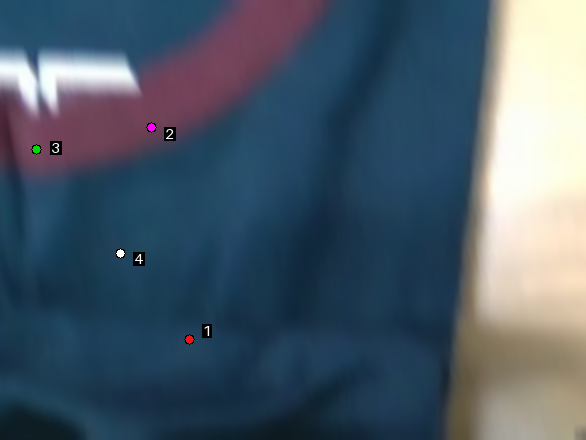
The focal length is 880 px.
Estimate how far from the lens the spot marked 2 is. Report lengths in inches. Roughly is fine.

10

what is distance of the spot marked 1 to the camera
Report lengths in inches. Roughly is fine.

9

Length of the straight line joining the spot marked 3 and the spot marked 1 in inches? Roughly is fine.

3

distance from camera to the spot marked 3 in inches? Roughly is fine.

10

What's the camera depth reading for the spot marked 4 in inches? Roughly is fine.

10

